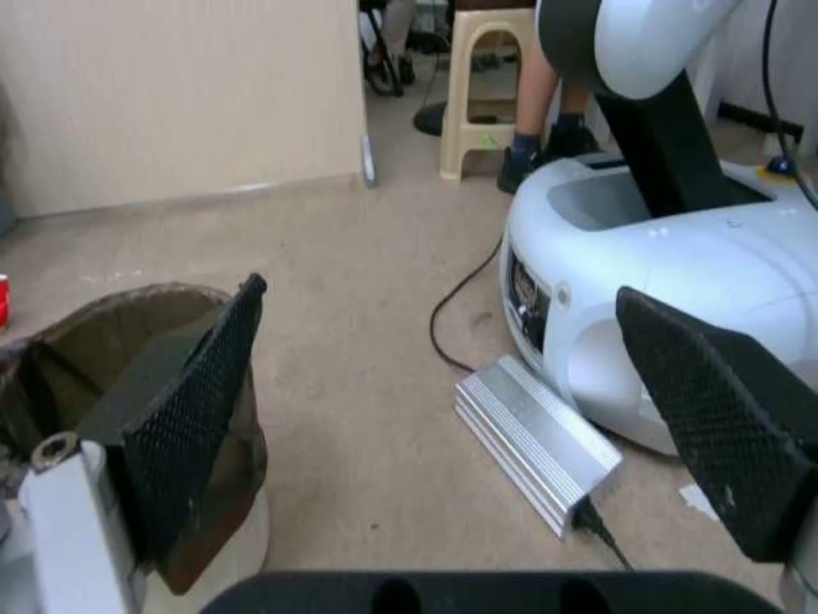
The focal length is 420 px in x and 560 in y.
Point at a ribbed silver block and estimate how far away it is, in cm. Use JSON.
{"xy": [544, 444], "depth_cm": 61.0}
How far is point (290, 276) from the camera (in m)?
1.090
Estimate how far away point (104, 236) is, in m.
1.292
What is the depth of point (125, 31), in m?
1.264
